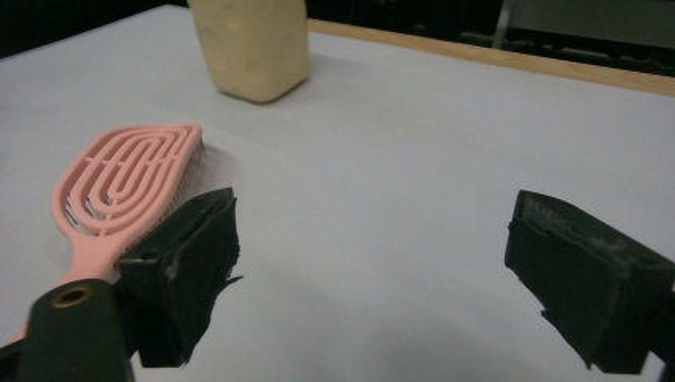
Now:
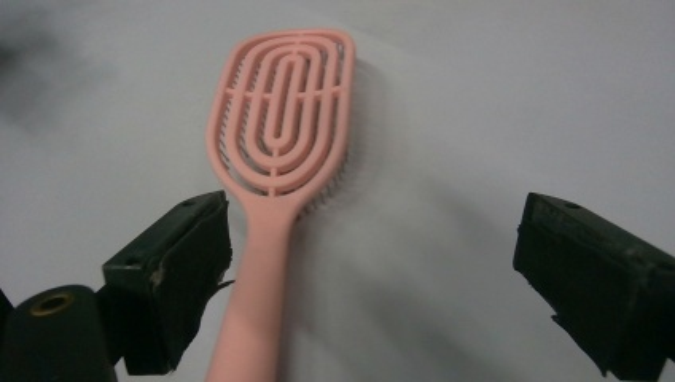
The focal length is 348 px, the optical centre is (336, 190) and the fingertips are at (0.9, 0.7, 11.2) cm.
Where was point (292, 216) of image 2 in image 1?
[115, 249]
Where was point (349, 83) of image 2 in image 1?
[186, 152]
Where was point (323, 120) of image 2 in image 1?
[159, 177]
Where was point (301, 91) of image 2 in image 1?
[150, 160]
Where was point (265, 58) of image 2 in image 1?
[128, 140]
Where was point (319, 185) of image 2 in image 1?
[143, 223]
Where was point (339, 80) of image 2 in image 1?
[180, 151]
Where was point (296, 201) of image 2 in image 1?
[121, 236]
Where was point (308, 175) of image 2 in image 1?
[136, 217]
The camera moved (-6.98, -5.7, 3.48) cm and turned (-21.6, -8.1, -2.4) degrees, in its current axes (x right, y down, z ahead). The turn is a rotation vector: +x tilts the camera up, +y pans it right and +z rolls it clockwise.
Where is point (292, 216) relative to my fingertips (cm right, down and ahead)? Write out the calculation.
Match in image 1: (115, 249)
Lens distortion: small
Corrected for the turn = (115, 249) rotated by (21.6, 8.1, 2.4) degrees = (177, 109)
Parallax in x = 177 - 292 = -115 px
Pixels from centre = 177 - 336 = -159 px
Depth = (focal length * move right - pixels from centre * move ahead) / parallax = (348 * (-6.98) - (-159) * 3.48) / (-115) = (-2429.04 - (-553.32)) / (-115) = -1875.72 / (-115) = 16.3 cm
Right of the camera = (x - centre x) * depth / focal length = (292 - 336) * 16.3 / 348 = -2.1 cm
Down from the camera = (y - centre y) * depth / focal length = (216 - 190) * 16.3 / 348 = 1.2 cm
Offset = (right, down, depth) - fingertips = (-2.1, 1.2, 16.3) - (0.9, 0.7, 11.2) = (-3.0, 0.5, 5.1) cm
If I closed now, would that point be between the fingertips? no
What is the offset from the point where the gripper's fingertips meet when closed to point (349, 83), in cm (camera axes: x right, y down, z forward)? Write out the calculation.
Match in image 1: (186, 152)
Lens distortion: small
Corrected for the turn = (186, 152) rotated by (21.6, 8.1, 2.4) degrees = (232, 6)
Parallax in x = 232 - 349 = -117 px
Pixels from centre = 232 - 336 = -104 px
Depth = (focal length * move right - pixels from centre * move ahead) / parallax = (348 * (-6.98) - (-104) * 3.48) / (-117) = (-2429.04 - (-361.92)) / (-117) = -2067.12 / (-117) = 17.7 cm
Right of the camera = (x - centre x) * depth / focal length = (349 - 336) * 17.7 / 348 = 0.7 cm
Down from the camera = (y - centre y) * depth / focal length = (83 - 190) * 17.7 / 348 = -5.4 cm
Offset = (right, down, depth) - fingertips = (0.7, -5.4, 17.7) - (0.9, 0.7, 11.2) = (-0.2, -6.1, 6.5) cm
If I closed now, would that point be between the fingertips? no
